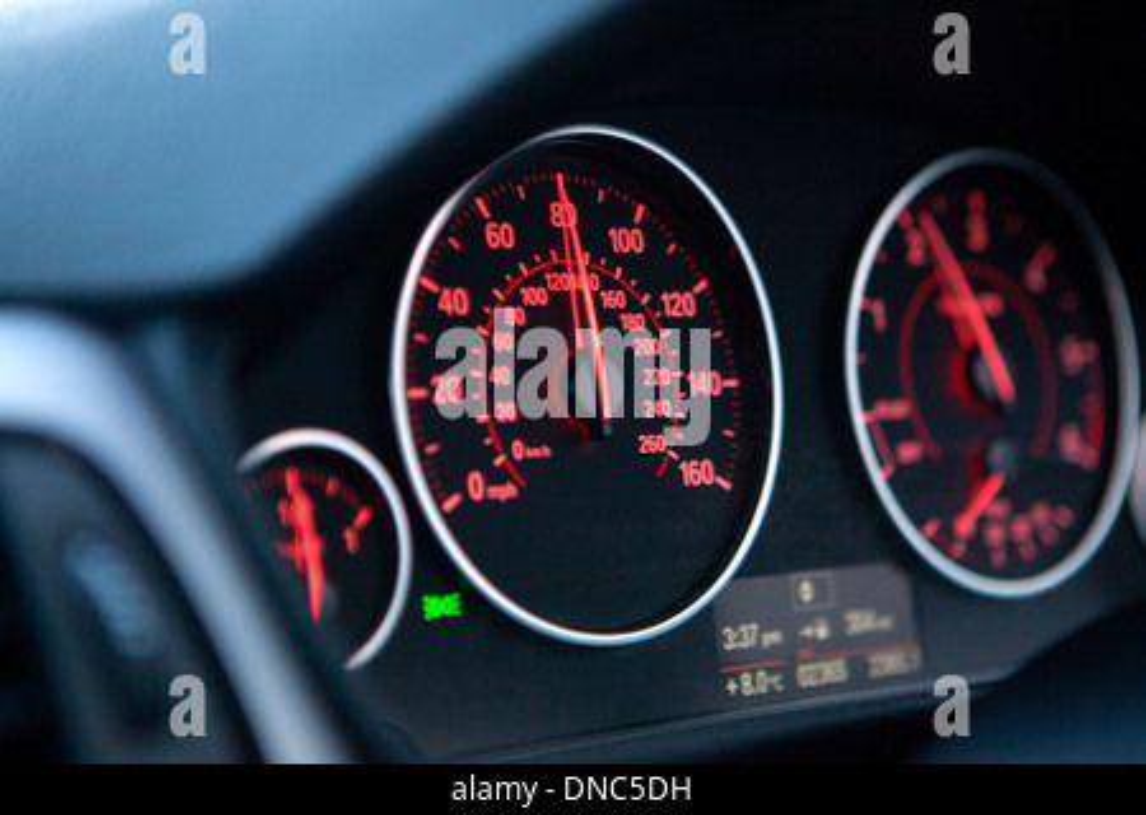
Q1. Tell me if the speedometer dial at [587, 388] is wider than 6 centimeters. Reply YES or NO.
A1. YES

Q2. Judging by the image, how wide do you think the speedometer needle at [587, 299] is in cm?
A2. 0.4 centimeters

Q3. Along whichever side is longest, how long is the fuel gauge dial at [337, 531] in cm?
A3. 4.3 centimeters

